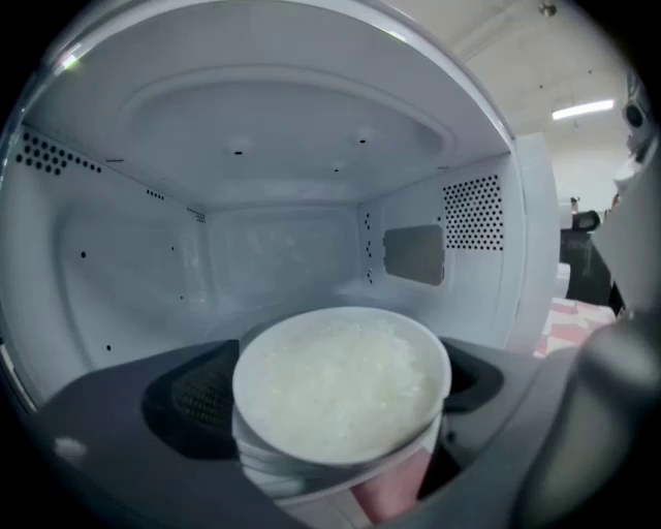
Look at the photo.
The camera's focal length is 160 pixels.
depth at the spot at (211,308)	0.203 m
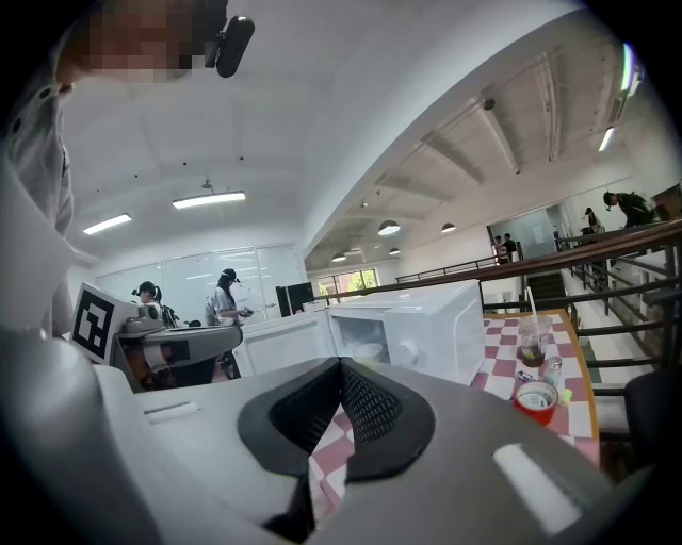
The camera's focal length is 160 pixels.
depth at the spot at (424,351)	0.230 m
